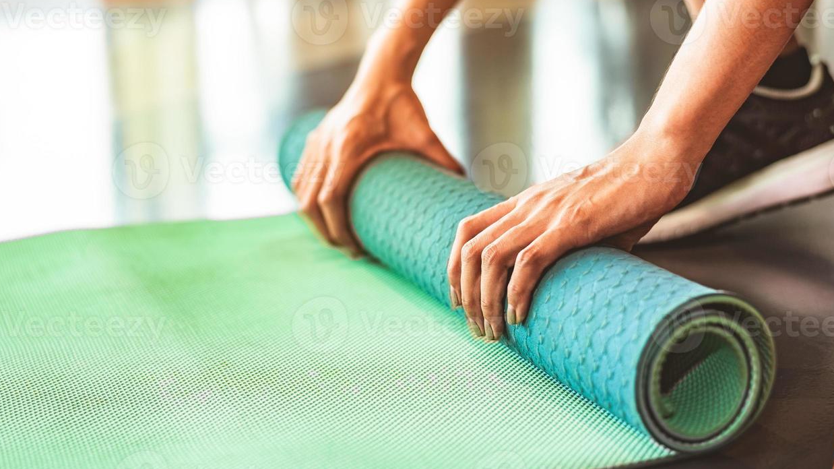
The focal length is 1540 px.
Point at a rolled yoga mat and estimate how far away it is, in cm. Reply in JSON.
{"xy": [581, 308], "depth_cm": 132.4}
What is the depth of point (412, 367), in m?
1.455
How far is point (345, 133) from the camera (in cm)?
177.3
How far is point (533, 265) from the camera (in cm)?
137.0
